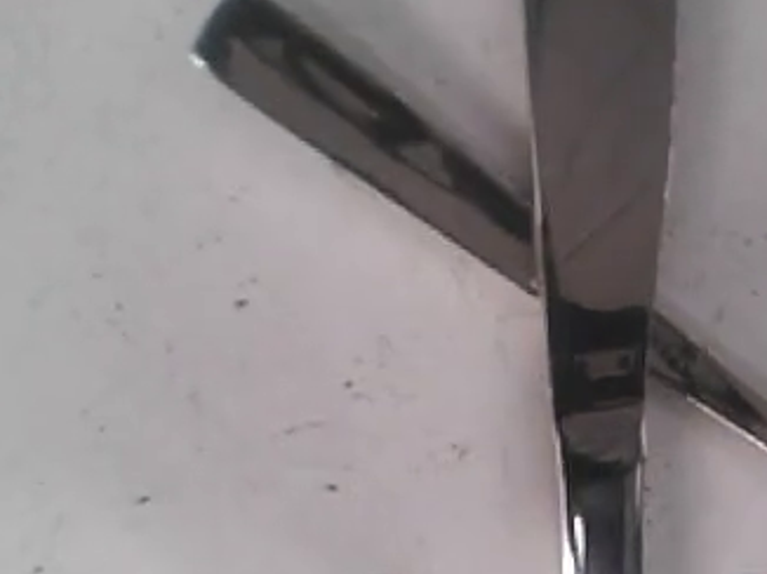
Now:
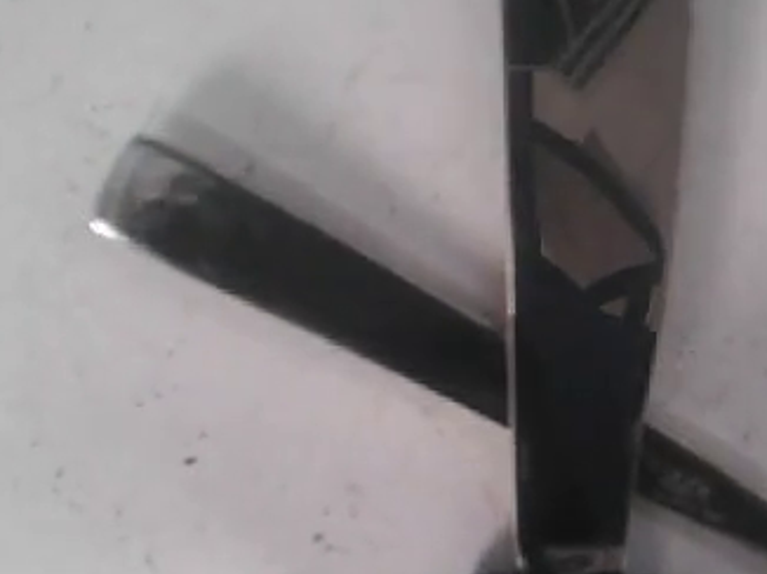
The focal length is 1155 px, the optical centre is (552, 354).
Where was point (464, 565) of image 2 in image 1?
[474, 422]
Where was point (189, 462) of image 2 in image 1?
[240, 304]
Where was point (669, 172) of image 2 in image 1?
[678, 77]
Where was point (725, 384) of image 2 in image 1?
[707, 268]
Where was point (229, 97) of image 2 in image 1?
out of view
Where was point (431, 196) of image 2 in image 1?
[478, 77]
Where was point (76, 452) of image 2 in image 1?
[135, 287]
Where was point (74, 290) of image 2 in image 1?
[150, 133]
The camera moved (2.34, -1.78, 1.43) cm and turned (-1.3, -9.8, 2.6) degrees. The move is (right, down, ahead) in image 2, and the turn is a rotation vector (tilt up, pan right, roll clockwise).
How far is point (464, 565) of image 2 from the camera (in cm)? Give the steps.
Match in image 1: (474, 422)
Lens distortion: small
With the camera's turn undone = (474, 422) rotated by (1.3, 9.8, -2.6) degrees = (675, 395)
Shift in x = 675 - 464 = 211 px
Pixels from centre = 675 - 552 = 123 px
Depth = (focal length * move right - pixels from centre * move ahead) / shift = (1155 * 2.34 - 123 * 1.43) / 211 = (2702.7 - 175.89) / 211 = 2526.81 / 211 = 12.0 cm
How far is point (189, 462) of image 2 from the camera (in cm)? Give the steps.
Match in image 1: (240, 304)
Lens distortion: small
With the camera's turn undone = (240, 304) rotated by (1.3, 9.8, -2.6) degrees = (442, 289)
Shift in x = 442 - 189 = 253 px
Pixels from centre = 442 - 552 = -110 px
Depth = (focal length * move right - pixels from centre * move ahead) / shift = (1155 * 2.34 - (-110) * 1.43) / 253 = (2702.7 - (-157.3)) / 253 = 2860 / 253 = 11.3 cm
